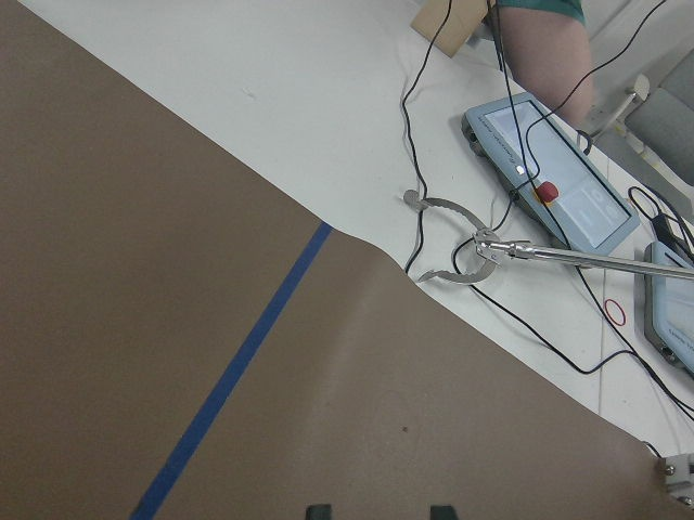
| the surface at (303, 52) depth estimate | 27.2 inches |
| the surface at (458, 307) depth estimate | 23.0 inches |
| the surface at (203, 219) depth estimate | 13.9 inches |
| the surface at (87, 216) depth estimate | 12.4 inches |
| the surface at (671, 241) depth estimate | 35.3 inches |
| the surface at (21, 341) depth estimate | 10.4 inches |
